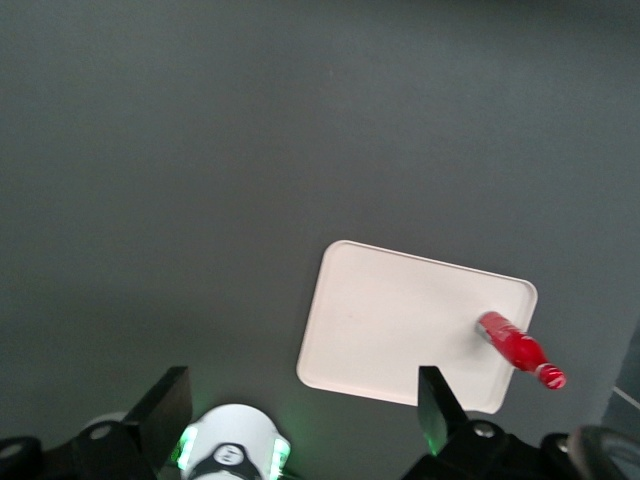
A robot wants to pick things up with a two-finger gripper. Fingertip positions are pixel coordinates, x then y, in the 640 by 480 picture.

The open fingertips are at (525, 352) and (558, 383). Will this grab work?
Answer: Yes

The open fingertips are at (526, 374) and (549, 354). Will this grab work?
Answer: Yes

